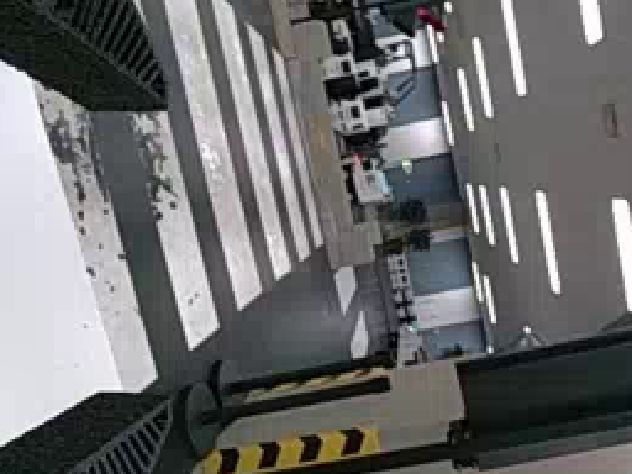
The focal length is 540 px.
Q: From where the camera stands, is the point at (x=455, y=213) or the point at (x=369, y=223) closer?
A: point at (x=369, y=223)
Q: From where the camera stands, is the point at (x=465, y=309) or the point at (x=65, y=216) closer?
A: point at (x=65, y=216)
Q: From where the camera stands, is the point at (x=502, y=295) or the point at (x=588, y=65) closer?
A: point at (x=588, y=65)
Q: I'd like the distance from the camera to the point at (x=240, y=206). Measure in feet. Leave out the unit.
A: 12.1
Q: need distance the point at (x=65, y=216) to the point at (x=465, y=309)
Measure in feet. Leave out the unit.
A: 45.3
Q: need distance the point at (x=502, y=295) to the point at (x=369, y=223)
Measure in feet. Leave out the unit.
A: 12.1
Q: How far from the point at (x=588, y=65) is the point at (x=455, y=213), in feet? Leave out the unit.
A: 31.7
